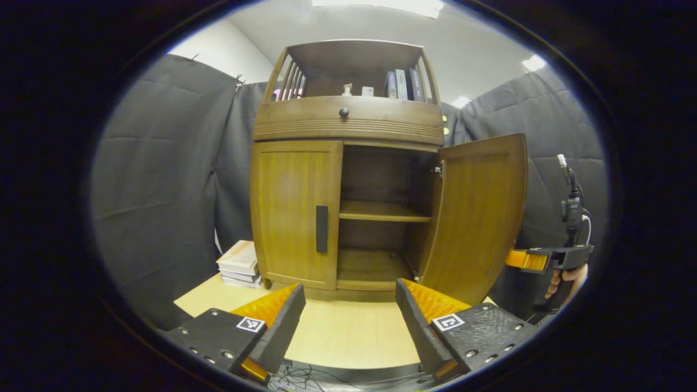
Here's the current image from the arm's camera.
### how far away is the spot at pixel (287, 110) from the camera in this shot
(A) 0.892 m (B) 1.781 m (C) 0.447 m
C

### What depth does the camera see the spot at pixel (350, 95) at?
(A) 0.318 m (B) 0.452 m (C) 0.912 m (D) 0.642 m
D

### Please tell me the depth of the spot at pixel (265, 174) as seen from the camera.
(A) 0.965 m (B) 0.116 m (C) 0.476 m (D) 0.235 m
C

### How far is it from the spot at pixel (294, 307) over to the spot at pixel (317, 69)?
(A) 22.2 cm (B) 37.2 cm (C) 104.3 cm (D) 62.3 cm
C

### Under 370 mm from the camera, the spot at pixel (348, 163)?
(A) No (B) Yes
A

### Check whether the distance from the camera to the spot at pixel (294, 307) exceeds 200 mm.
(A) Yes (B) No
B

